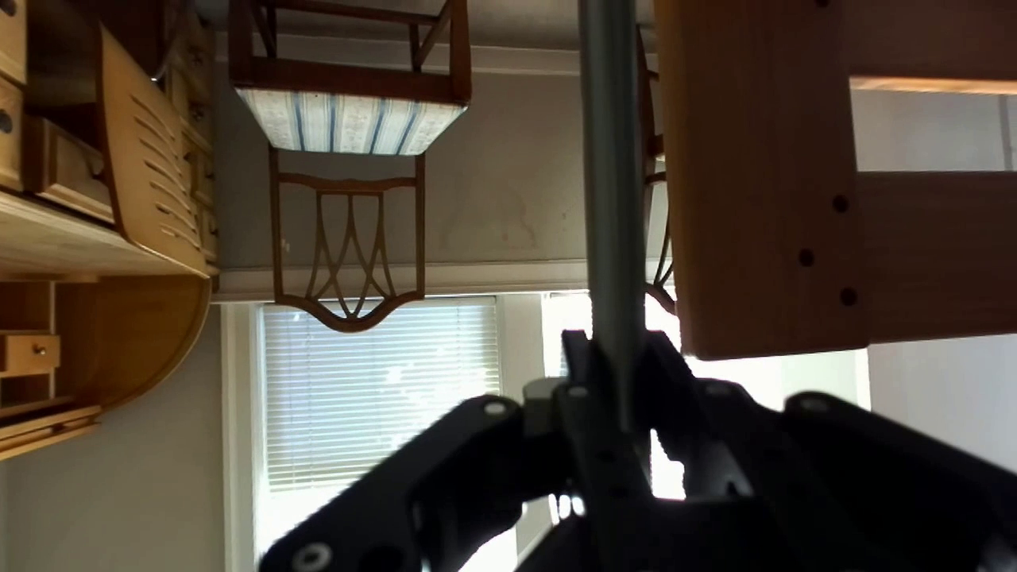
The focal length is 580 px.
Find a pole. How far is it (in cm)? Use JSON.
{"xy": [612, 148], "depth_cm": 14.3}
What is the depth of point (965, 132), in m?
1.531
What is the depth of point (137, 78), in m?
1.029
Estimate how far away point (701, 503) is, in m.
0.095
